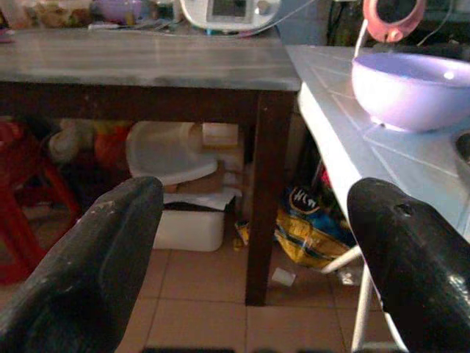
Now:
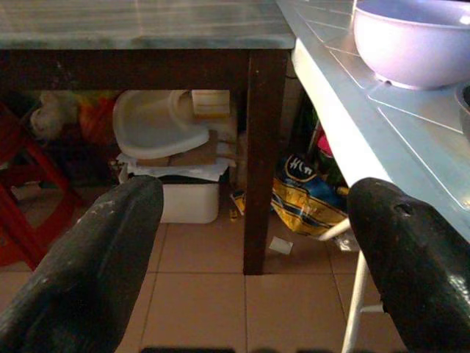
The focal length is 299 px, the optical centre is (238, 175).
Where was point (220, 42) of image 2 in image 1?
[233, 82]
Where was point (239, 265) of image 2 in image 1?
[242, 295]
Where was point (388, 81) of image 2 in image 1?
[382, 124]
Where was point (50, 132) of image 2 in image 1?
[66, 155]
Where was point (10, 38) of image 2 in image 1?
[47, 73]
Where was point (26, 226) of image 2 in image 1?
[35, 245]
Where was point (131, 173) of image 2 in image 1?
hidden
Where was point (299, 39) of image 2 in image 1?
[304, 82]
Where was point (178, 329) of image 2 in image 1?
out of view
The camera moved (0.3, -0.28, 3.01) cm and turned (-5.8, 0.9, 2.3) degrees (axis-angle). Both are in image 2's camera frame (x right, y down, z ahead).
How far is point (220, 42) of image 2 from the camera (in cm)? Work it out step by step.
In image 1: (233, 82)
Lens distortion: small
Without the rotation = (233, 82) rotated by (5.8, -0.9, -2.3) degrees = (224, 48)
Disparity in y = 48 - 42 = 6 px, too small to triangulate
Depth by eye ≈ 43.4 cm
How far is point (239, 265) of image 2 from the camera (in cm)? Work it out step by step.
In image 1: (242, 295)
Lens distortion: small
Without the rotation = (242, 295) rotated by (5.8, -0.9, -2.3) degrees = (241, 261)
Disparity in y = 261 - 265 = -4 px, too small to triangulate
Depth by eye ≈ 92.5 cm
